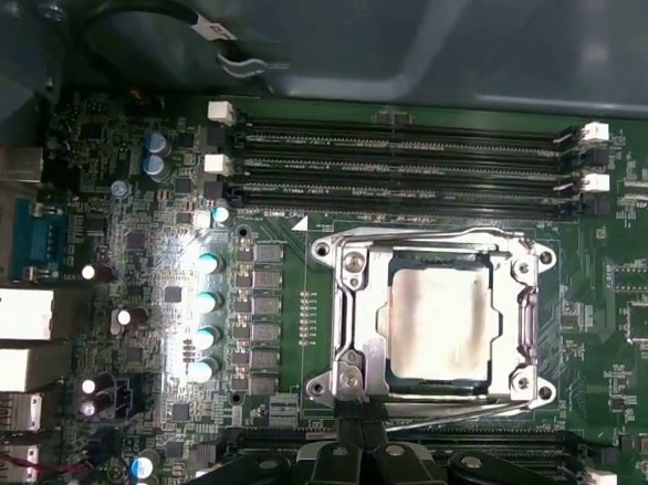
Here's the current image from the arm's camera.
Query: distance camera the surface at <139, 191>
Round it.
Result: approximately 7 inches
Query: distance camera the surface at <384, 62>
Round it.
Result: approximately 6 inches
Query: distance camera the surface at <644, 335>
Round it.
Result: approximately 7 inches
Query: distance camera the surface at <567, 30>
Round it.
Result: approximately 5 inches
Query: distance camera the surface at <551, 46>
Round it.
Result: approximately 6 inches
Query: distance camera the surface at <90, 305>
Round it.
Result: approximately 7 inches
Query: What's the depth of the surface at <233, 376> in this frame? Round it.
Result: approximately 7 inches
